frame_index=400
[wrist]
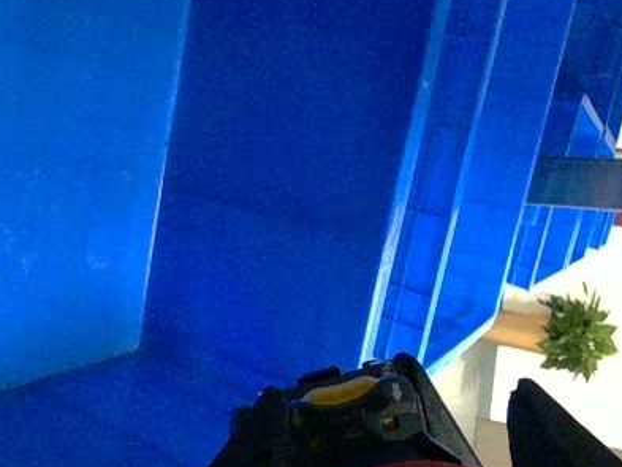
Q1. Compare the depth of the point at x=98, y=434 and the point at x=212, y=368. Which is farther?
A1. The point at x=212, y=368, it's more distant.

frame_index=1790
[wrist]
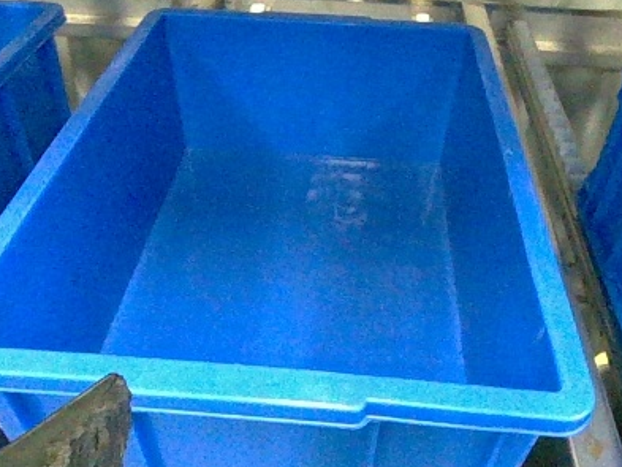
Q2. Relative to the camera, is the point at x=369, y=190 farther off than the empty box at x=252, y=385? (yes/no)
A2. yes

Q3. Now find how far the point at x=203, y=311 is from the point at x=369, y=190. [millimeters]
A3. About 257 millimeters apart.

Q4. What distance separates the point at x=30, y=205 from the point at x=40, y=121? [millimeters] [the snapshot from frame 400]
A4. It's about 47 millimeters.

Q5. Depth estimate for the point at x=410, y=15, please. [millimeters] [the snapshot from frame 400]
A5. Looks like 365 millimeters.

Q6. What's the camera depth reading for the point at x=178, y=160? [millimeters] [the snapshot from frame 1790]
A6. Depth: 757 millimeters.

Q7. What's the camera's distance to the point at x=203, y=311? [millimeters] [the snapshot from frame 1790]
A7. Depth: 572 millimeters.

